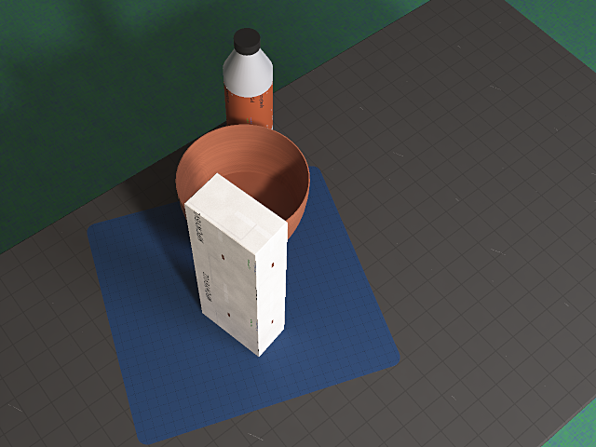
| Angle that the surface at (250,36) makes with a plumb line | 90° |
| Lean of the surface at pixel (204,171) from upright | 14° |
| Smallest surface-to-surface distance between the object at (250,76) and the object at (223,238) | 0.199 meters |
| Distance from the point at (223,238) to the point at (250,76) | 0.283 meters |
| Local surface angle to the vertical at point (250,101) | 0° |
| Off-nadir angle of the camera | 31° |
